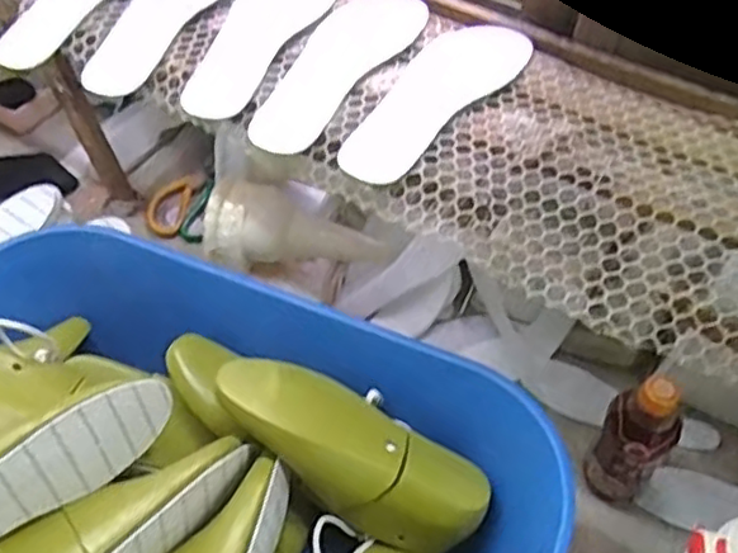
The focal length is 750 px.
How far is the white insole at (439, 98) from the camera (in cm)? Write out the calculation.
Endpoints: (344, 173), (509, 28)
Real size ≈ 18.4 cm
Size in the image = √((509 − 344)² + (173 − 28)²) = 220 px
Distance = focal length × real size ÷ size in the image = 750 × 18.4 ÷ 220 = 62.7 cm
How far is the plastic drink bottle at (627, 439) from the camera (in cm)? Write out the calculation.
Endpoints: (673, 382), (593, 493)
Real size ≈ 12.6 cm
Size in the image = √((673 − 593)² + (493 − 382)²) = 137 px
Distance = focal length × real size ÷ size in the image = 750 × 12.6 ÷ 137 = 69.0 cm
